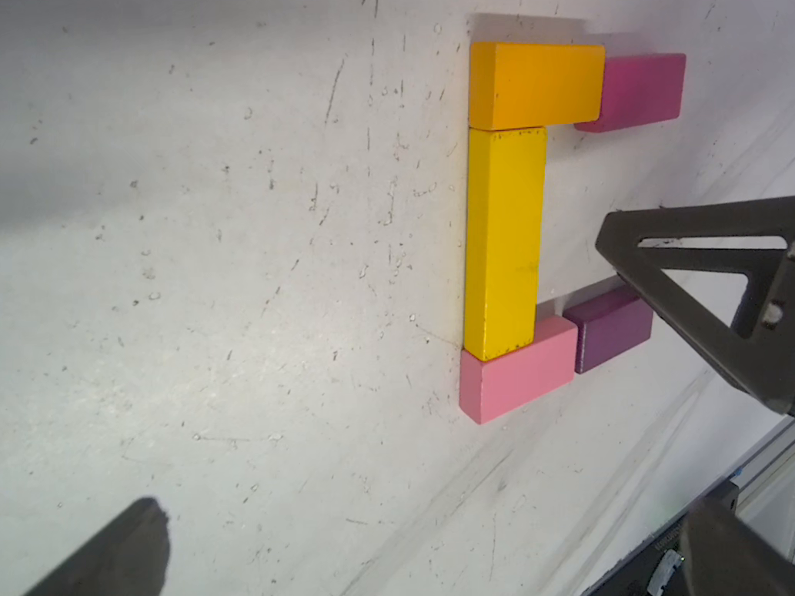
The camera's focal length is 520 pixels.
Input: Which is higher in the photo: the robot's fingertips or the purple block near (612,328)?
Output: The purple block near (612,328)
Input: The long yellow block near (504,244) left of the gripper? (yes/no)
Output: No
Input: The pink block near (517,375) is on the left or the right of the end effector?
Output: right
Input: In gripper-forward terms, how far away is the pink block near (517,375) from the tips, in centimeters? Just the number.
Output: 11.9
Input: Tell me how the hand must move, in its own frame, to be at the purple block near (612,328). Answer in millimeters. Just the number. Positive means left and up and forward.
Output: [-94, -75, 158]
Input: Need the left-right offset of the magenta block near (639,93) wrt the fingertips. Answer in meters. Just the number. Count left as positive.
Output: -0.095
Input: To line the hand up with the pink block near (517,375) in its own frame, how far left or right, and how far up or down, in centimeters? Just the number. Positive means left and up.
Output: [-3.9, -7.0]
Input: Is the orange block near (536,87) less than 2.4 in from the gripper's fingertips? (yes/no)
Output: No
